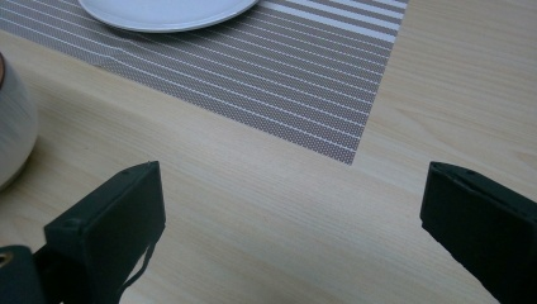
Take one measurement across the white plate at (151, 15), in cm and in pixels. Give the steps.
Physical size: about 13.0 cm
Edge pixels: (93, 16), (236, 16)
Size in the image = 236 - 93 = 143 px
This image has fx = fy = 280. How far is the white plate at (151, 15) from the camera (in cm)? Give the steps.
Distance from the camera = focal length * physical size / size in the image = 280 * 13.0 / 143 = 25.5 cm
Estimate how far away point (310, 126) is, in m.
0.209
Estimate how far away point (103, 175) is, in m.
0.183
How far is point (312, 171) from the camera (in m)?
0.188
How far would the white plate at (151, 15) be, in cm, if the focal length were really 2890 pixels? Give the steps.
Distance from the camera = focal length * physical size / size in the image = 2890 * 13.0 / 143 = 262.7 cm
